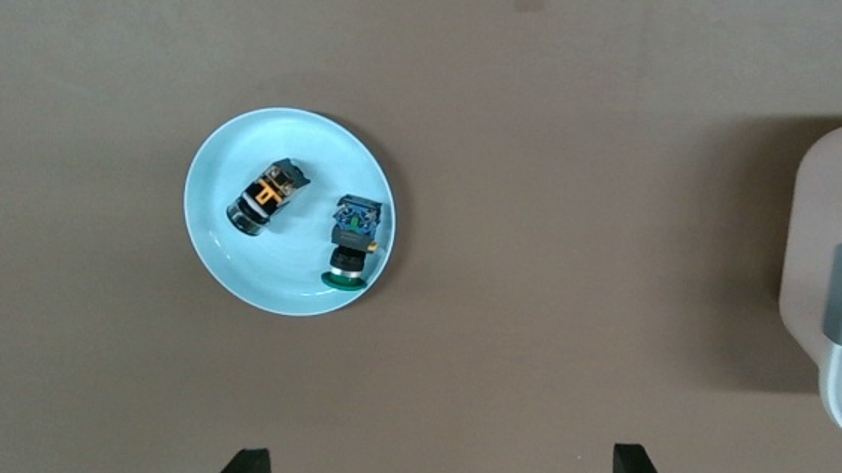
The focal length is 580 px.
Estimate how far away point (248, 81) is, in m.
0.487
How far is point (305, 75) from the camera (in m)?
0.484
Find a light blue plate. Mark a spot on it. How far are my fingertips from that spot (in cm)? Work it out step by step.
Where the fingertips would meet: at (446, 457), depth ≈ 16.4 cm
Light blue plate: at (273, 269), depth ≈ 52.8 cm
Ahead = object depth - fingertip depth = 52.8 - 16.4 = 36.4 cm
Right of the fingertips ≈ -18.1 cm
Down from the fingertips ≈ -3.5 cm
Distance = √(ahead² + right² + down²) = √(36.4² + (-18.1)² + (-3.5)²) = 40.8 cm
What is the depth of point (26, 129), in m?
0.504
